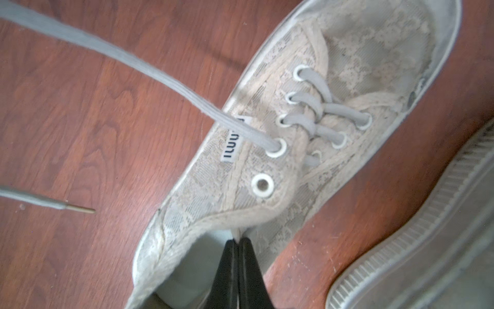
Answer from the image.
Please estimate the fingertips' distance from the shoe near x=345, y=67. 12.0 centimeters
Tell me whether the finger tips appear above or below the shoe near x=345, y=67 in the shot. below
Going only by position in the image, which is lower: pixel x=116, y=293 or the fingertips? pixel x=116, y=293
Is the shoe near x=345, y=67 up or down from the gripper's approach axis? up
